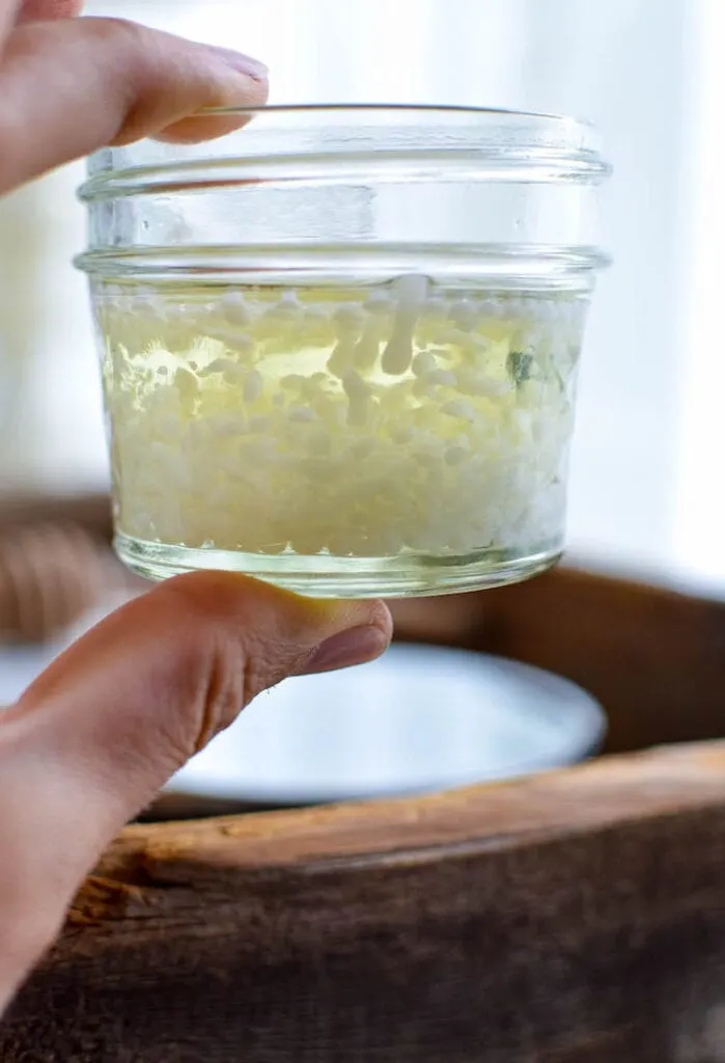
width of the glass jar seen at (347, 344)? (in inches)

2.9

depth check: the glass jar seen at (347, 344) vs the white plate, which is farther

white plate

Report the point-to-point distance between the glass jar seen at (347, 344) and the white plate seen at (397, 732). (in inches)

10.3

